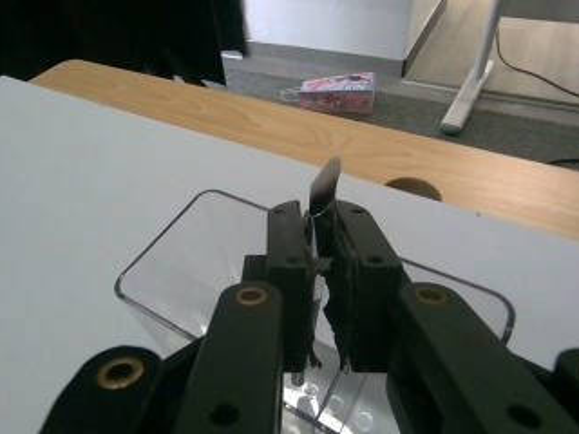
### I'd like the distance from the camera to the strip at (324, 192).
101 mm.

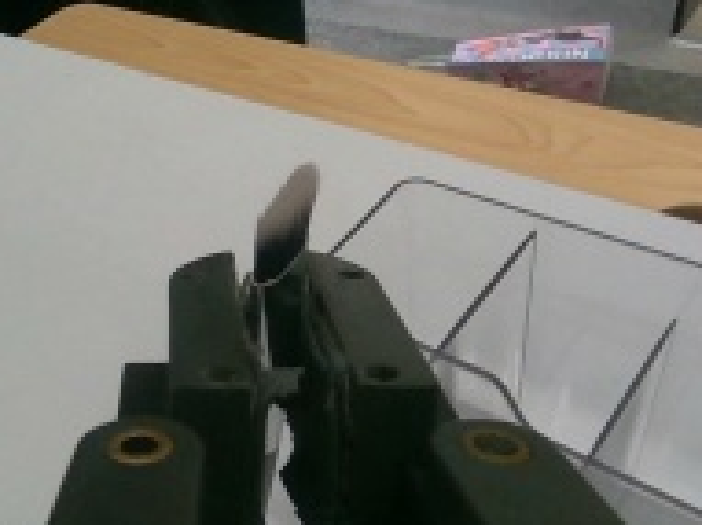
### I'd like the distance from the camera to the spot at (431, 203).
261 mm.

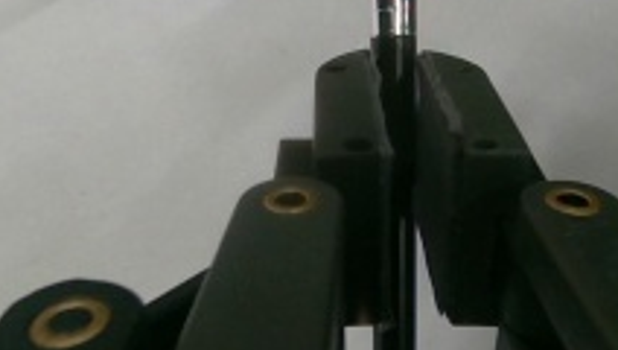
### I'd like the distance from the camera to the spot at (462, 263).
85 mm.

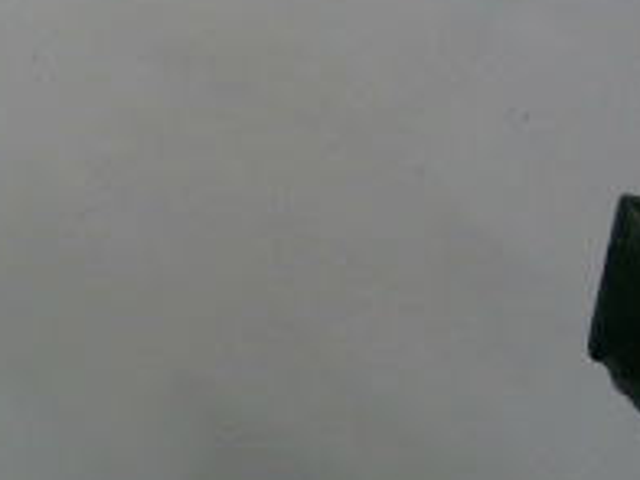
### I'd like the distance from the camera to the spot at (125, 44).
207 mm.

